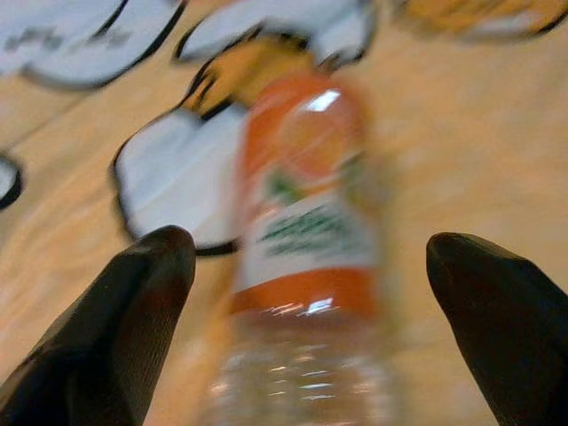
<question>Say how far the point at (158, 330) is from the bottle at (305, 222). Use a full sentence.</question>
<answer>Between the point at (158, 330) and the bottle at (305, 222), the distance is 5.2 cm.</answer>
<question>Where along the depth axis is the bottle at (305, 222), counting from the camera? Use a full sentence.</question>
<answer>The camera is separated from the bottle at (305, 222) by 11.1 cm.</answer>
<question>Say the depth of the point at (255, 201). Use a full sentence.</question>
<answer>The camera is separated from the point at (255, 201) by 11.8 cm.</answer>
